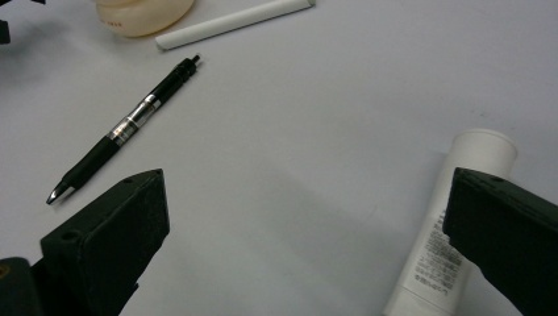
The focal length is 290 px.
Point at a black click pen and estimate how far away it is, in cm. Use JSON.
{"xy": [76, 177], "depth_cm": 18.2}
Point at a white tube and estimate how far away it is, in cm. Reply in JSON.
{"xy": [433, 278], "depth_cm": 9.8}
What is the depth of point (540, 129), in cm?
14.0
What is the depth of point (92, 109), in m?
0.234
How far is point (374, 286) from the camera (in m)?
0.118
